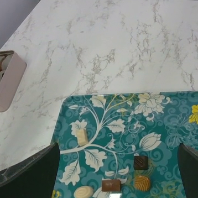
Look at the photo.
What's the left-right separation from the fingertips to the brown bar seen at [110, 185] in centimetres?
Left 1.5 cm.

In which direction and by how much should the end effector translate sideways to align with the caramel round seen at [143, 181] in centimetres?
Right 4.4 cm.

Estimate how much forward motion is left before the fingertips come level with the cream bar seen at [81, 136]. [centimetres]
19.9 cm.

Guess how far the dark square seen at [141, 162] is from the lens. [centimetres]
41.3 cm.

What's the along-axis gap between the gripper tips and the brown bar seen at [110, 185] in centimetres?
8.9 cm.

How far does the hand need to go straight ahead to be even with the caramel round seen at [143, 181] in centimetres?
8.7 cm.

